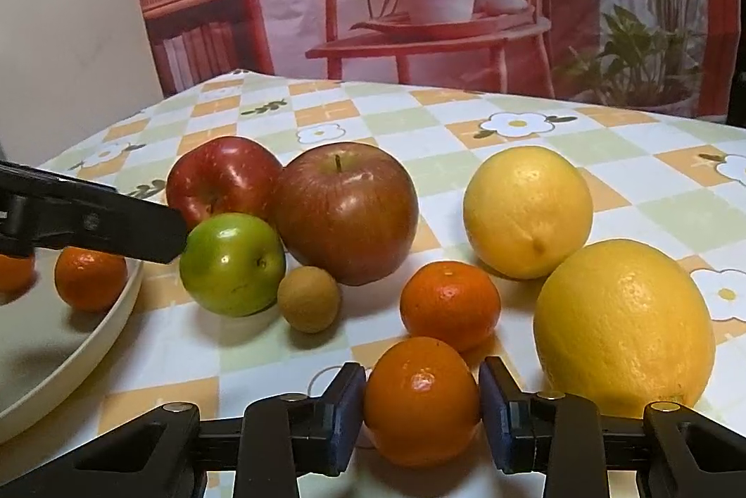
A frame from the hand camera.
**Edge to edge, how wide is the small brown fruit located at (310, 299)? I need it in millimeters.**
roughly 26 millimeters

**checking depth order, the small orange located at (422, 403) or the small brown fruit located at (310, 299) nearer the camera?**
The small orange is closer to the camera.

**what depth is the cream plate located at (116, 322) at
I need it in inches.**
Approximately 7.8 inches.

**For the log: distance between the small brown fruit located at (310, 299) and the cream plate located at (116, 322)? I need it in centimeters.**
That's roughly 8.8 centimeters.

